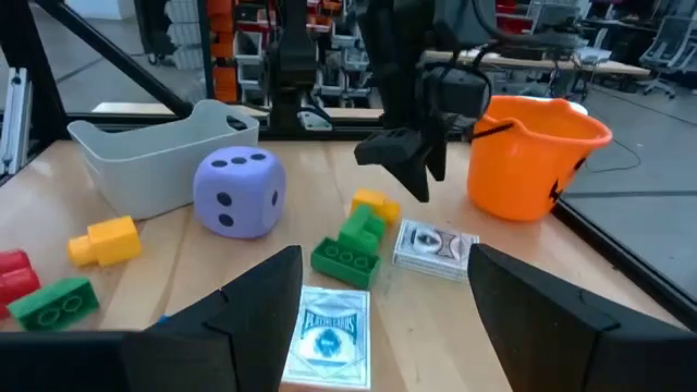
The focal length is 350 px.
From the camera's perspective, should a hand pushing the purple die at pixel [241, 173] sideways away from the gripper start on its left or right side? Right.
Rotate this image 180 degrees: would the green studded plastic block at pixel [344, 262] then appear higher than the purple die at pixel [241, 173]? Yes.
